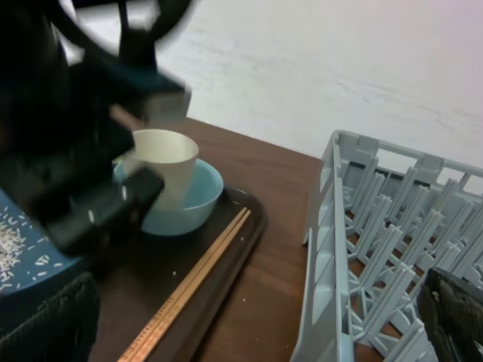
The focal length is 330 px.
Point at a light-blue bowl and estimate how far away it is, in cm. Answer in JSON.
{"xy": [166, 222], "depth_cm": 33.3}
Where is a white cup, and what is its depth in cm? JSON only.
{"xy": [166, 151], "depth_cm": 33.8}
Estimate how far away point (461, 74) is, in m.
0.503
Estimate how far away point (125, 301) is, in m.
0.269
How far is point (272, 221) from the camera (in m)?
0.416
